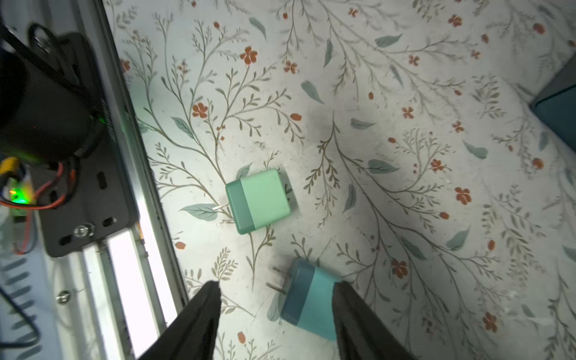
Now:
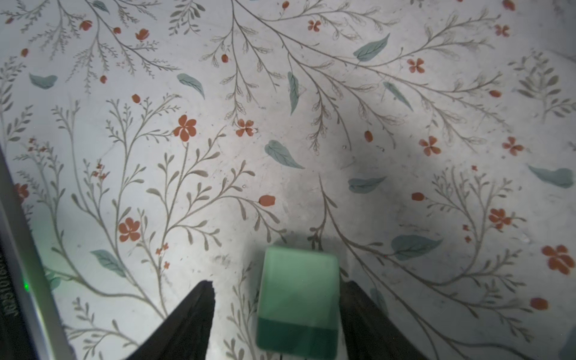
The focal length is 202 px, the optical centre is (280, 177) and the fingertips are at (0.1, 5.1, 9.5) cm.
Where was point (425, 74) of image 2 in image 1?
[418, 67]
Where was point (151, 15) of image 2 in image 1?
out of view
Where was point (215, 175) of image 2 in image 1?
[264, 92]
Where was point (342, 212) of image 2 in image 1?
[342, 136]
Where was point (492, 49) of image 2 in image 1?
[465, 65]
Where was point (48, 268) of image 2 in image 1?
[139, 120]
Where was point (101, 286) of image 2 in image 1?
[176, 140]
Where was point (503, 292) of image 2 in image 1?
[426, 204]
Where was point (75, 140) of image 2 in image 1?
[167, 41]
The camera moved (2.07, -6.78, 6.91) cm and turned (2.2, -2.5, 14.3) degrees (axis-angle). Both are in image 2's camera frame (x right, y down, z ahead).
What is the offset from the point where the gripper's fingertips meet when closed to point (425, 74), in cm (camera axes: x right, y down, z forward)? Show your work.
In image 1: (418, 67)
Lens distortion: small, but non-square pixels can throw off triangulation
Estimated depth ≈ 15.5 cm
Right of the camera ≈ 11.2 cm
Down from the camera ≈ -7.3 cm
From the fingertips = (right, down, depth) - fingertips = (11.2, -7.3, 15.5) - (0.1, 5.1, 9.5) = (11.1, -12.4, 6.0) cm
Is that point where the fingertips would close? no
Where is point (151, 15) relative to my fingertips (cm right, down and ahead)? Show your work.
In image 1: out of view, so can't triangulate
Estimated depth ≈ 18.5 cm
Right of the camera ≈ -11.8 cm
Down from the camera ≈ -13.9 cm
From the fingertips = (right, down, depth) - fingertips = (-11.8, -13.9, 18.5) - (0.1, 5.1, 9.5) = (-11.9, -19.0, 9.0) cm
Is that point where the fingertips would close? no
